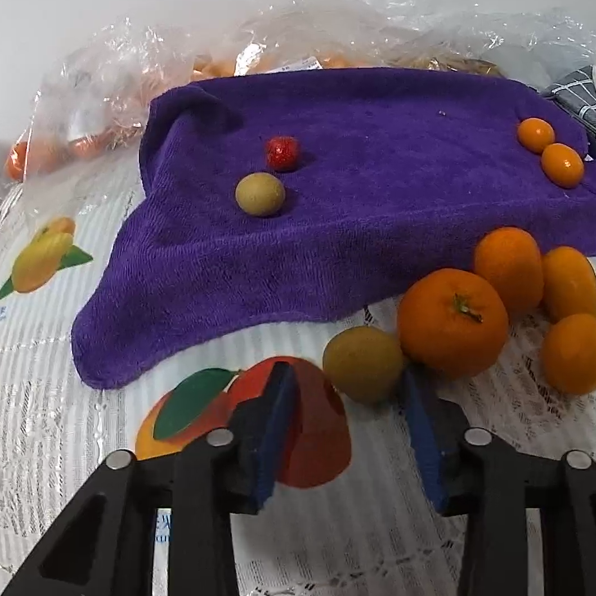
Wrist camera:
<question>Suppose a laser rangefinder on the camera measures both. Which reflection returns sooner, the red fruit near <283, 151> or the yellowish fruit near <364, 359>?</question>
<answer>the yellowish fruit</answer>
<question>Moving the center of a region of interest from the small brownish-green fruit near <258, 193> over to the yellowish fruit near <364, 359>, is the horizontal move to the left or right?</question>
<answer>right</answer>
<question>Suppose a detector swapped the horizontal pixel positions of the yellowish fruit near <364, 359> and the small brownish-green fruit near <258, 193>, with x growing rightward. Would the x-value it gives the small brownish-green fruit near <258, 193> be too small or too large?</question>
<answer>too large</answer>
